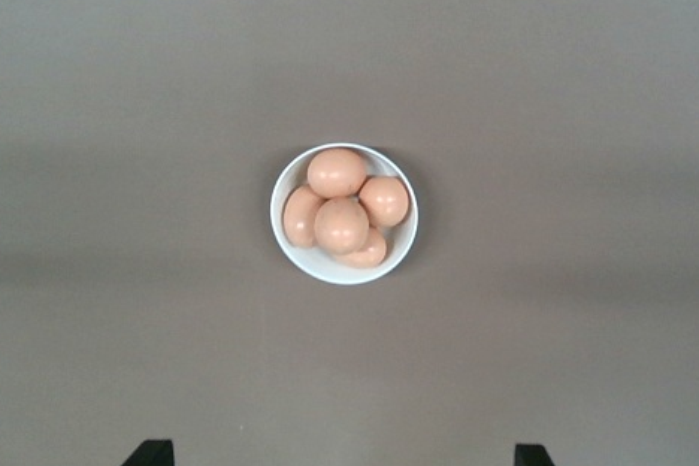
[request] How far should the jaws open to grab the orange-brown egg at (386, 199)? A rough figure will do.
[reply] 3 cm
[request] Judging from the image, how far is the white bowl at (312, 262) from the orange-brown egg at (386, 199)? A rough figure will do.
[reply] 9 cm
[request] Camera-to-orange-brown egg at (386, 199) range? A rough figure will do.
[reply] 46 cm
